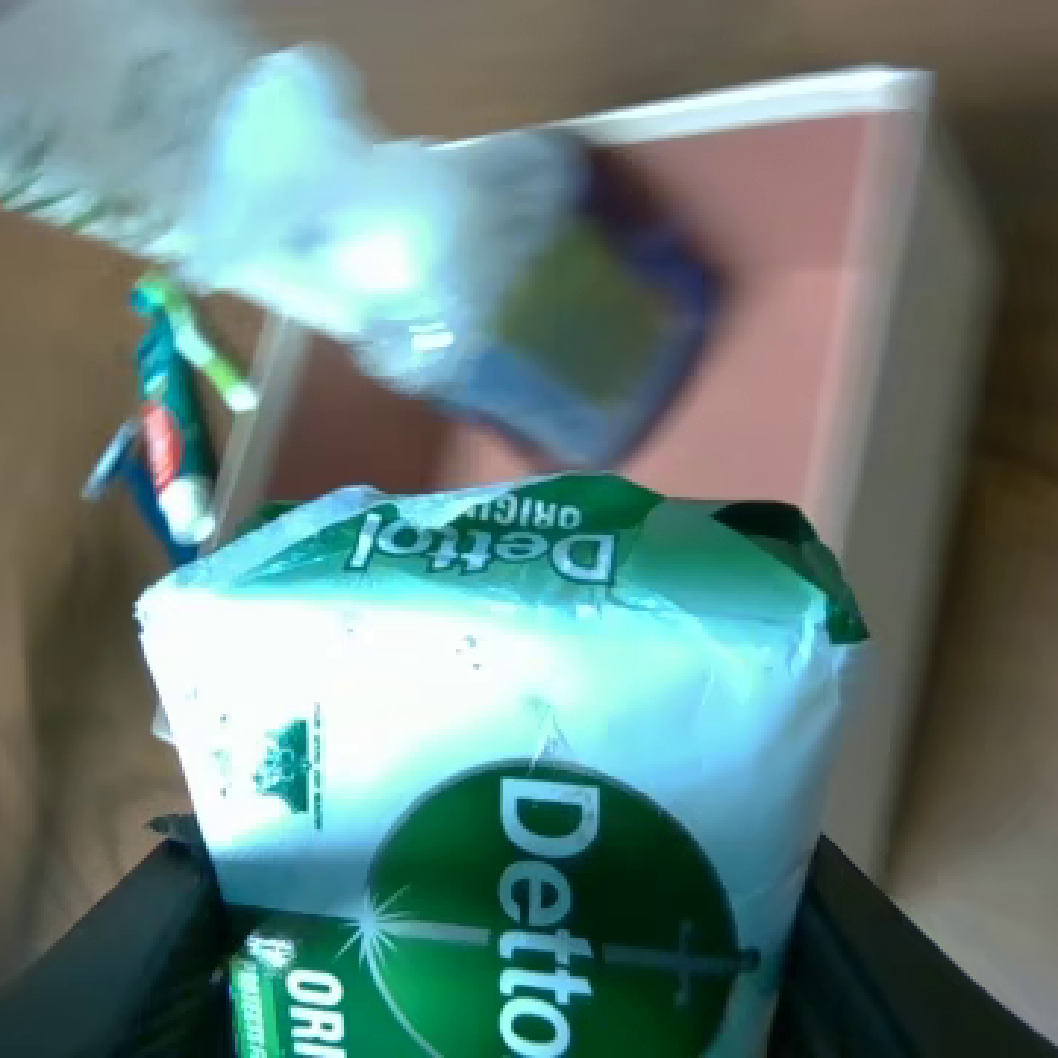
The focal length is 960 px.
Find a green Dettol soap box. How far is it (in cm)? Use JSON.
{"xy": [498, 680], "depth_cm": 6.6}
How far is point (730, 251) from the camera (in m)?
0.279
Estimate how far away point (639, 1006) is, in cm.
7.1
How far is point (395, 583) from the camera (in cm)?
6.8
